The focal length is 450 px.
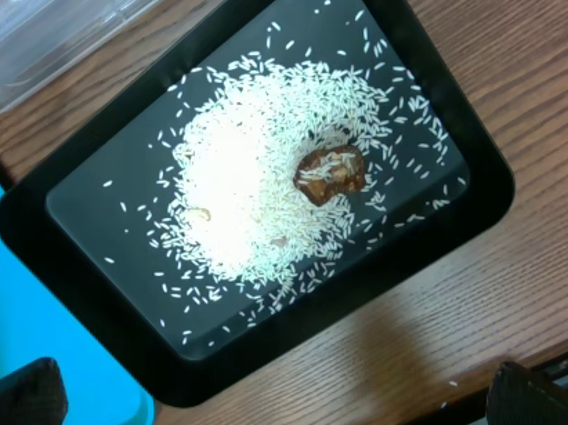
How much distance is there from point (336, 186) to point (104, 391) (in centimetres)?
25.2

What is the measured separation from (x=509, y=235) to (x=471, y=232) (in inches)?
2.05

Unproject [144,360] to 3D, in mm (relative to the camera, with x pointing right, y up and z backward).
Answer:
(-99, -106, -314)

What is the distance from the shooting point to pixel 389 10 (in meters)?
0.254

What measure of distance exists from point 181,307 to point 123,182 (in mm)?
99

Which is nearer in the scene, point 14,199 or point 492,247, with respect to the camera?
point 14,199

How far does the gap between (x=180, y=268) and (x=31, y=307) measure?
0.123 metres

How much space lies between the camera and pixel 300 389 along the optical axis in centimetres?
34.6

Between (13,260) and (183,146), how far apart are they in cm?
15.6

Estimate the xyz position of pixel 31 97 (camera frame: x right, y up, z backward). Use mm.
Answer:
(-165, 75, -288)

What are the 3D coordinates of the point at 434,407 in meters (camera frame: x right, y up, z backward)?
(0.111, -0.145, -0.330)

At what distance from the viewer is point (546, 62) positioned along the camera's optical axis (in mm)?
270

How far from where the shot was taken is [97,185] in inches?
11.82

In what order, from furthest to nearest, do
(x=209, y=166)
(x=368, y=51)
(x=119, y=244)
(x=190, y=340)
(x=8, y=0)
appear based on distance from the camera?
1. (x=190, y=340)
2. (x=119, y=244)
3. (x=209, y=166)
4. (x=368, y=51)
5. (x=8, y=0)

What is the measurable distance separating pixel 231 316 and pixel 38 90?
20.1 centimetres

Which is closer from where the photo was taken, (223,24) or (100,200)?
(223,24)

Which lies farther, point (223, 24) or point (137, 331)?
point (137, 331)

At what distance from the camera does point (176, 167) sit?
0.294 meters

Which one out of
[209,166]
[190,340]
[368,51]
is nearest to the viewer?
[368,51]

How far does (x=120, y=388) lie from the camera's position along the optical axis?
0.352 metres

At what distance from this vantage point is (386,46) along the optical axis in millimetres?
267

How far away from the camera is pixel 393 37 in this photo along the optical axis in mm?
265

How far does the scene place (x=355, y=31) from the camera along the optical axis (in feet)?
0.872
